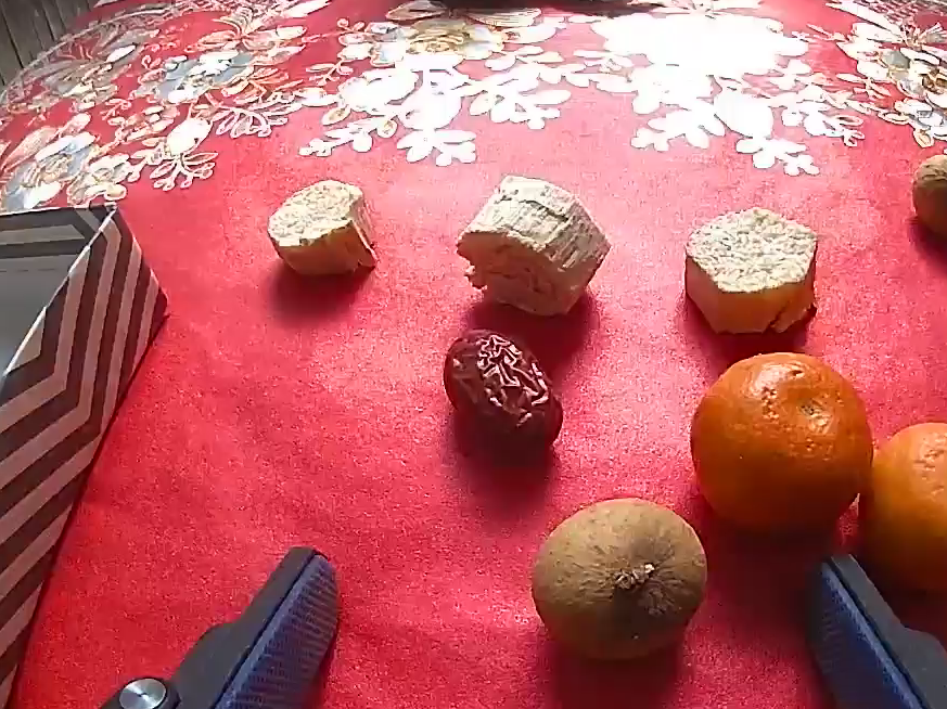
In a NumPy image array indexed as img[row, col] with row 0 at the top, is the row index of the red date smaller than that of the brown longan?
Yes.
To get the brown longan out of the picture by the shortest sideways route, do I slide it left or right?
Right.
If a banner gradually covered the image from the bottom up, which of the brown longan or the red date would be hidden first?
The brown longan.
